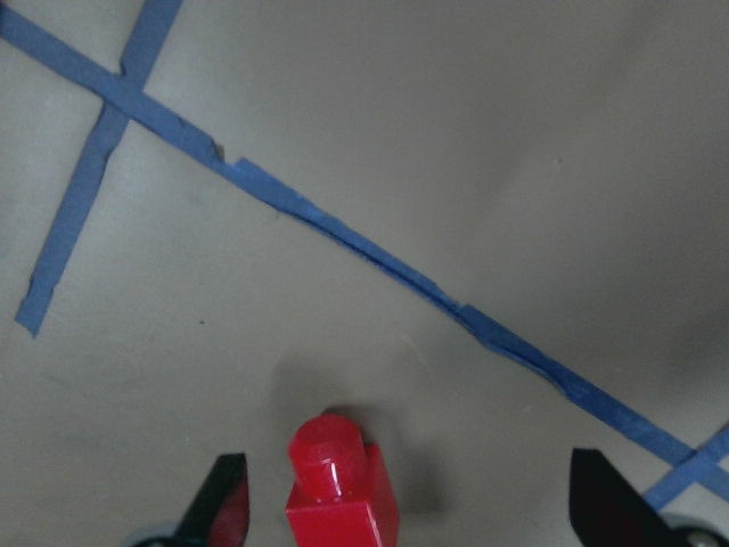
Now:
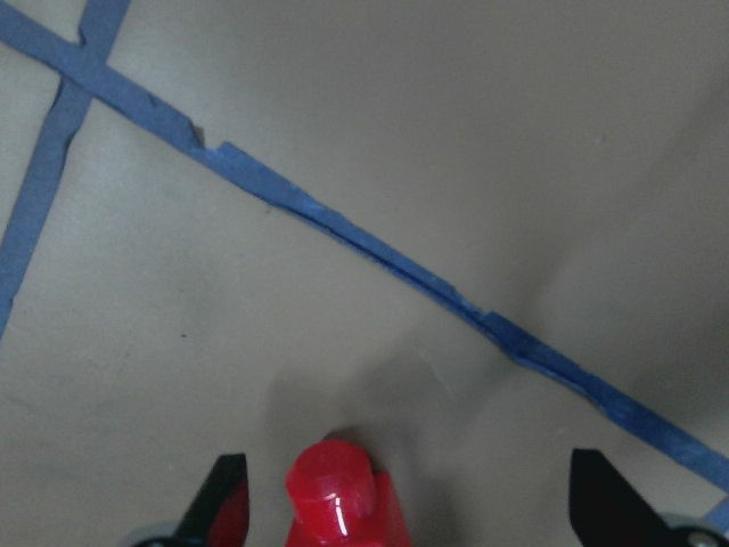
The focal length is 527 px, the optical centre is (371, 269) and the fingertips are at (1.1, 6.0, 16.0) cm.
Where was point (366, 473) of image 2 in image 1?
[358, 442]
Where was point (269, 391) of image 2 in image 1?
[275, 371]
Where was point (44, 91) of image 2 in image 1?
[89, 113]
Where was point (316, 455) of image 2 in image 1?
[315, 426]
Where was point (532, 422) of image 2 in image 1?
[502, 401]
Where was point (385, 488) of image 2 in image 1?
[374, 456]
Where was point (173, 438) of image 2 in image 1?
[190, 412]
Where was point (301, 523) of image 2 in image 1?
[300, 485]
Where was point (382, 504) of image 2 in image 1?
[371, 470]
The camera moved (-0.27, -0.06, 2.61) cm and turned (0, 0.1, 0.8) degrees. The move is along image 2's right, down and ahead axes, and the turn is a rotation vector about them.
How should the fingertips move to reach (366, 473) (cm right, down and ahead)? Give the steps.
Same point in image 1: (358, 442)
Lens distortion: small
Without the rotation = (358, 442) rotated by (0, -0.1, -0.8) degrees = (359, 442)
Disparity in y = 442 - 473 = -31 px
Pixels from centre = 442 - 269 = 173 px
Depth = (focal length · move down - pixels from centre · move ahead) / disparity = (527 · (-0.06) - 173 · 2.61) / (-31) = (-31.62 - 451.53) / (-31) = -483.15 / (-31) = 15.6 cm
Right of the camera = (x - centre x) · depth / focal length = (366 - 371) · 15.6 / 527 = -0.1 cm
Down from the camera = (y - centre y) · depth / focal length = (473 - 269) · 15.6 / 527 = 6.0 cm
From the fingertips = (right, down, depth) - fingertips = (-0.1, 6.0, 15.6) - (1.1, 6.0, 16.0) = (-1.2, 0.0, -0.4) cm
Is that point where the fingertips would close? yes
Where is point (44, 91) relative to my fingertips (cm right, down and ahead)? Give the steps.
Same point in image 1: (89, 113)
Lens distortion: small
Without the rotation = (89, 113) rotated by (0, -0.1, -0.8) degrees = (86, 117)
Disparity in x = 86 - 44 = 42 px
Pixels from centre = 86 - 371 = -285 px
Depth = (focal length · move right - pixels from centre · move ahead) / disparity = (527 · (-0.27) - (-285) · 2.61) / 42 = (-142.29 - (-743.85)) / 42 = 601.56 / 42 = 14.3 cm
Right of the camera = (x - centre x) · depth / focal length = (44 - 371) · 14.3 / 527 = -8.9 cm
Down from the camera = (y - centre y) · depth / focal length = (91 - 269) · 14.3 / 527 = -4.8 cm
From the fingertips = (right, down, depth) - fingertips = (-8.9, -4.8, 14.3) - (1.1, 6.0, 16.0) = (-10.0, -10.8, -1.7) cm
Is that point where the fingertips would close? no
